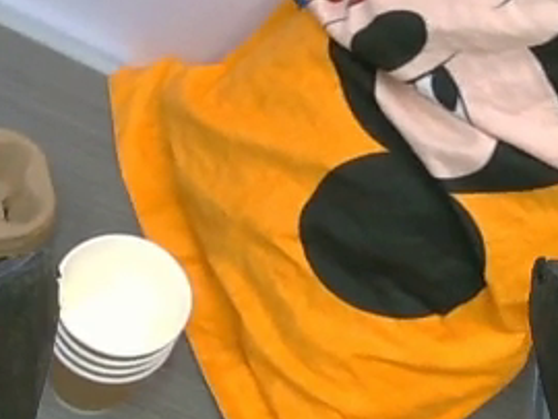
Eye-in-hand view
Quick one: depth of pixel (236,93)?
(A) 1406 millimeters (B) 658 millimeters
B

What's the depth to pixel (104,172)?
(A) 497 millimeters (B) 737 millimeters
B

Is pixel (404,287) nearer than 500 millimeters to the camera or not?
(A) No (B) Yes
A

